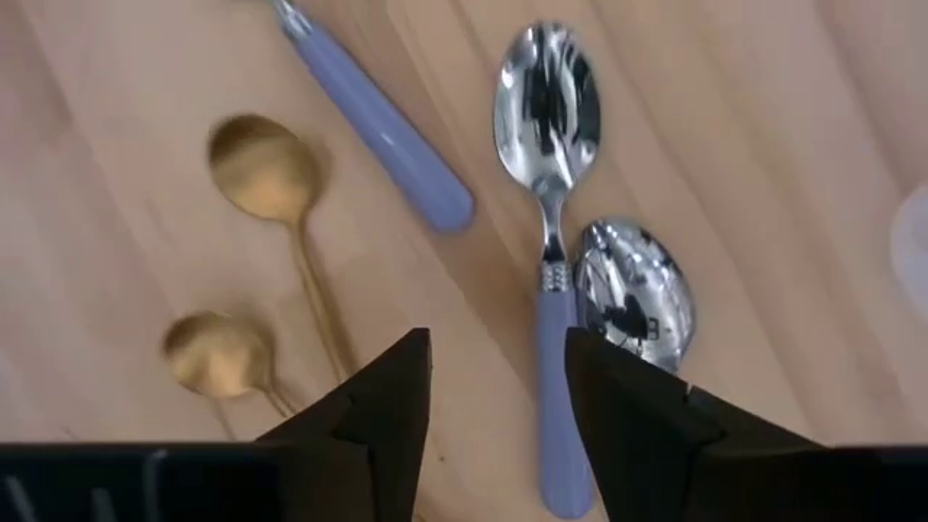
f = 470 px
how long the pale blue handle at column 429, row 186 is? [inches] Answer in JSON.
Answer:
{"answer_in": 3.5}
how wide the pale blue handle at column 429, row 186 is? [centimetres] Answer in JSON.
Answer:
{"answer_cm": 1.6}
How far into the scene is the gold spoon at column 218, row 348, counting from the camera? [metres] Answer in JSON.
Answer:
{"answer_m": 0.176}
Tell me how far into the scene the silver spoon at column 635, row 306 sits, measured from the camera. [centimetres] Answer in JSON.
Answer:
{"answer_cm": 15.0}
